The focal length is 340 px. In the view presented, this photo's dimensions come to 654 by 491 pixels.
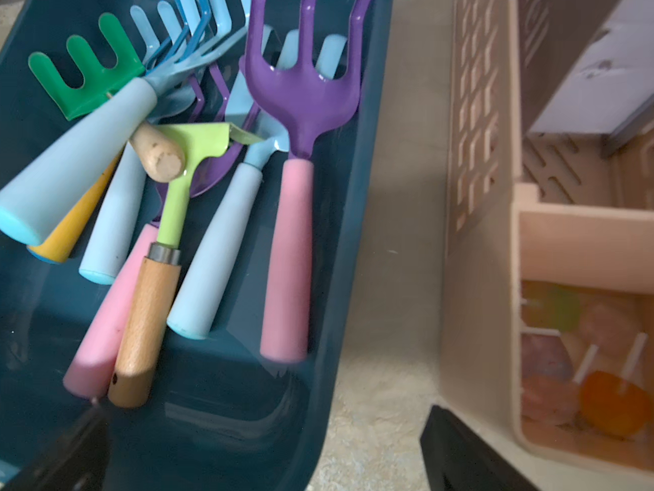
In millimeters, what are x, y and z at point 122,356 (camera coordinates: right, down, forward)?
(-117, 59, 176)

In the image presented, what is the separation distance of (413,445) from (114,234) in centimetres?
21.5

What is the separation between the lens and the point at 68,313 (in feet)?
0.69

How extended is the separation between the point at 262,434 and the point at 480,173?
0.530 ft

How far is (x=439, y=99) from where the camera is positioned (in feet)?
0.80

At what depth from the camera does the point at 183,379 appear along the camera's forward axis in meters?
0.19

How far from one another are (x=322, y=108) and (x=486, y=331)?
14.6cm

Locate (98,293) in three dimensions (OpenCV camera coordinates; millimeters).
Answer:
(-161, 31, 213)

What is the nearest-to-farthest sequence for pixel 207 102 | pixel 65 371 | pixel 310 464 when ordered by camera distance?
pixel 310 464 → pixel 65 371 → pixel 207 102

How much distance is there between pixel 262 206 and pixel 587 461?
0.600 feet

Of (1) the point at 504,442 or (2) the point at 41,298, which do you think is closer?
(1) the point at 504,442

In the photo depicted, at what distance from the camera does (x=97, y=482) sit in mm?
81

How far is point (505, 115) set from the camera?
136 mm

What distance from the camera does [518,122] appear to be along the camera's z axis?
0.422 feet

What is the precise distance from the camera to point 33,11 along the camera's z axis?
8.06 inches

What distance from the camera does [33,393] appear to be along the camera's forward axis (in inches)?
6.95

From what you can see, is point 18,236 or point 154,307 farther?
point 154,307

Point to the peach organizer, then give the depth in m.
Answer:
(573, 237), 0.128 m
